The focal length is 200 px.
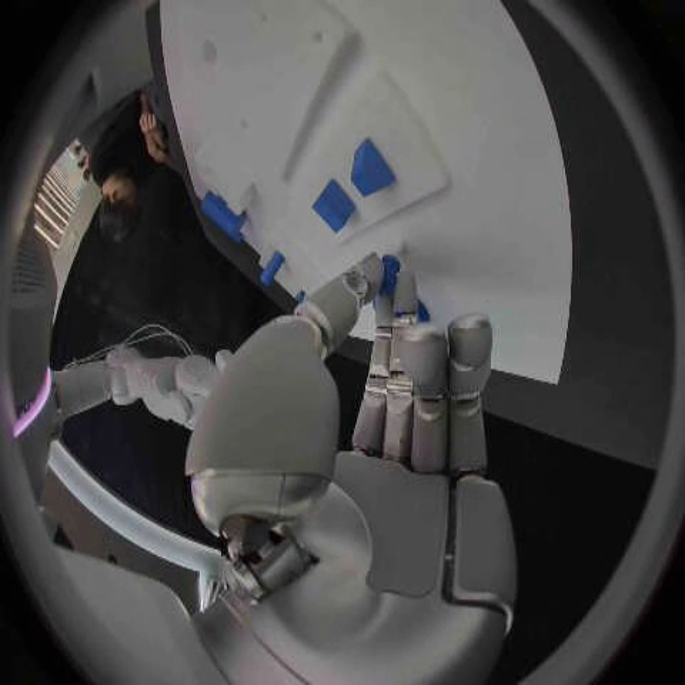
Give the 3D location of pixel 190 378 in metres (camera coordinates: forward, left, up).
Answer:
(0.267, 0.262, -0.049)

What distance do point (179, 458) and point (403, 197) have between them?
4.802 feet

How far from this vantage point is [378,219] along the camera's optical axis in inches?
4.41

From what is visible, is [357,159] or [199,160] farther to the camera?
[199,160]

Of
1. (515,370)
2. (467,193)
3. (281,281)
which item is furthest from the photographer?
(281,281)

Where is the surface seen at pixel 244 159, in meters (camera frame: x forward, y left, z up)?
(0.130, 0.089, 0.130)

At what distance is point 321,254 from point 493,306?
16.5 centimetres

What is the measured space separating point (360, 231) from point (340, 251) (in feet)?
0.131

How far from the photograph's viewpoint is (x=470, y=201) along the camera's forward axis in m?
0.076

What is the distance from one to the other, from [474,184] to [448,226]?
28mm

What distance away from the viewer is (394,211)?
11.0cm

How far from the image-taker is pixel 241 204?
0.582ft

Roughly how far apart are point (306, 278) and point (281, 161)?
0.156 m

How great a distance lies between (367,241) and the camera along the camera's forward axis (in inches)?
5.83

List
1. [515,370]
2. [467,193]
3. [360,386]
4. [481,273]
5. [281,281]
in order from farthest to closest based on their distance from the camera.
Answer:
[360,386], [281,281], [515,370], [481,273], [467,193]

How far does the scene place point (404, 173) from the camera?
79 millimetres

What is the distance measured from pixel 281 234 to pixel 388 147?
16.7 centimetres

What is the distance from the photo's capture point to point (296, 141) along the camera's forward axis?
0.094m

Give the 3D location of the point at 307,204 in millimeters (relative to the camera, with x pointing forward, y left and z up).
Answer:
(141, 30, 90)

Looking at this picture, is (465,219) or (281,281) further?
(281,281)

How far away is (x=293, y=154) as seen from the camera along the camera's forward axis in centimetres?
10.5

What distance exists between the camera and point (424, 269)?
0.134 meters

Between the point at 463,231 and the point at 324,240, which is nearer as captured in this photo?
the point at 463,231
